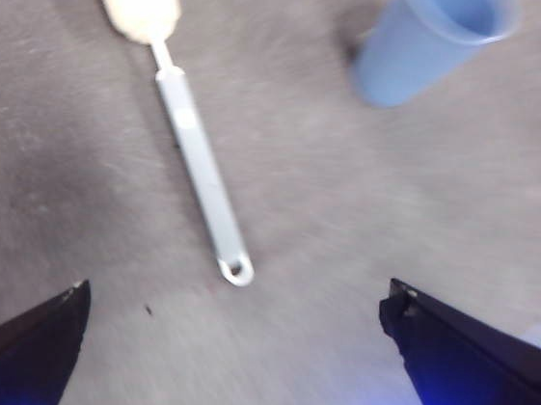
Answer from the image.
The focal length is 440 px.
**Question:** Along the line the hand is pointing, how far ahead of the fingertips does the cup at (x=425, y=34) lie? I need it in centimeters. Round it.
**Answer:** 20

**Question:** Advance the TCP 50 centimetres along its approach direction: would it remain short of the brush at (x=198, y=167)? Return a boolean.
**Answer:** False

**Question:** What move in the plane at right angles to the fingers makes the tool tip face the cup at (x=425, y=34) head-on? I need it in centimeters. Round it. Positive means right and up.
**Answer:** [13, 8]

**Question:** Does aligning the hand with the brush at (x=198, y=167) involve moving right? Return a boolean.
**Answer:** False

